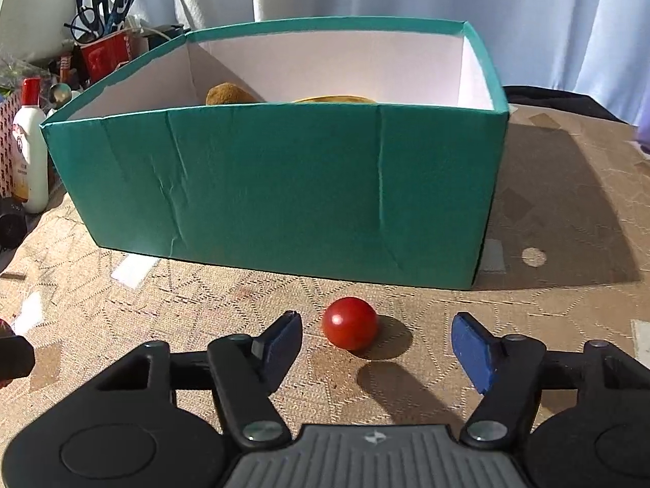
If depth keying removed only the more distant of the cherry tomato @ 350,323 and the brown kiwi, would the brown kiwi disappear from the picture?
yes

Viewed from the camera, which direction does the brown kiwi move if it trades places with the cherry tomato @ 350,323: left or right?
right

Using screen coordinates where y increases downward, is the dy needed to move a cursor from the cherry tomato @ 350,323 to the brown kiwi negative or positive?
negative

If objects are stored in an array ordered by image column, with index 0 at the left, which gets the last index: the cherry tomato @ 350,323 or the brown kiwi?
the cherry tomato

